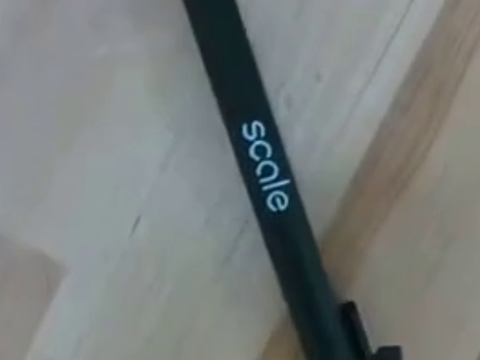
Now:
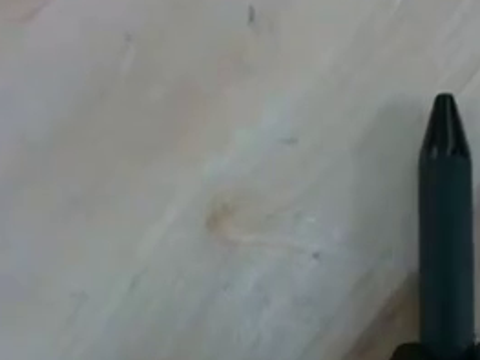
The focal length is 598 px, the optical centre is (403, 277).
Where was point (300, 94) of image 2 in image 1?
out of view
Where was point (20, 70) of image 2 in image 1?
out of view
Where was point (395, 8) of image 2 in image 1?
out of view
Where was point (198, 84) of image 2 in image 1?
out of view
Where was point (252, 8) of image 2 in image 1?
out of view
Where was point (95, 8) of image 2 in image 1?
out of view
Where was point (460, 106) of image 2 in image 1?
out of view
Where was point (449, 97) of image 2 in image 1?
out of view
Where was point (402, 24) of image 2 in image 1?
out of view
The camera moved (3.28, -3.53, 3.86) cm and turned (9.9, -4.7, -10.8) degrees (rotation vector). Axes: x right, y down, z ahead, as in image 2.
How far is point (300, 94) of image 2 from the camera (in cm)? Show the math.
In image 1: out of view, so can't triangulate
Depth by eye ≈ 9.3 cm
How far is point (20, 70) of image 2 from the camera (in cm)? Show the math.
In image 1: out of view, so can't triangulate
Depth by eye ≈ 9.2 cm
